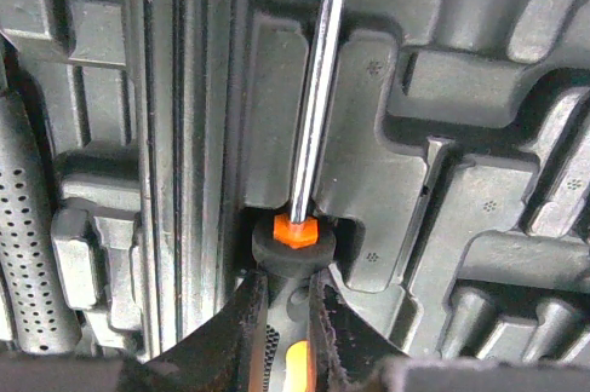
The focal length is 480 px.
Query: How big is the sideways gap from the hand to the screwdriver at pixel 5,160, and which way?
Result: 69 mm to the left to line up with the screwdriver at pixel 5,160.
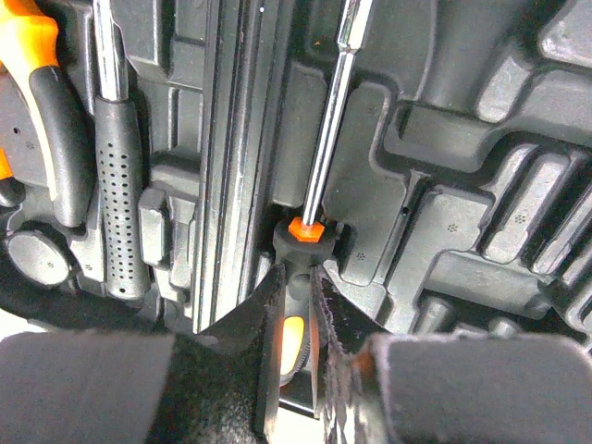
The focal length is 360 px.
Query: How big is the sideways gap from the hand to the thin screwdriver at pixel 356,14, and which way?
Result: 15 mm to the right to line up with the thin screwdriver at pixel 356,14.
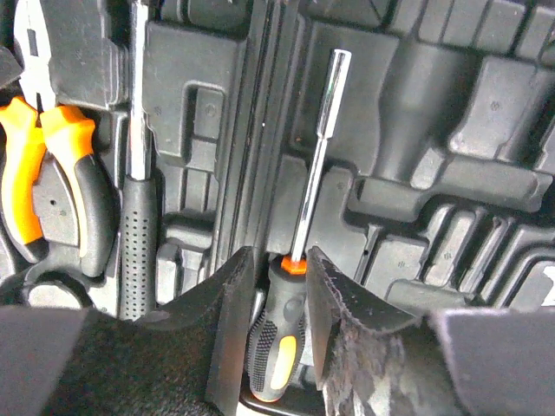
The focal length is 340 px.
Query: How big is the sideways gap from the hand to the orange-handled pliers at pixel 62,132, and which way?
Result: 100 mm to the left to line up with the orange-handled pliers at pixel 62,132.
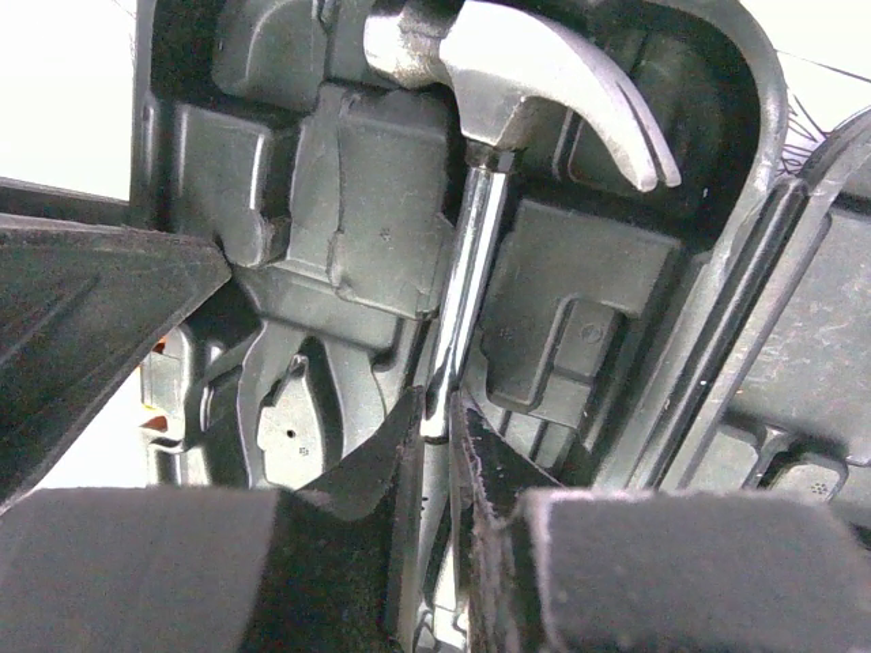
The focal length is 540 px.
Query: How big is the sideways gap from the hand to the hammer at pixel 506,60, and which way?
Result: 14 mm to the right to line up with the hammer at pixel 506,60.
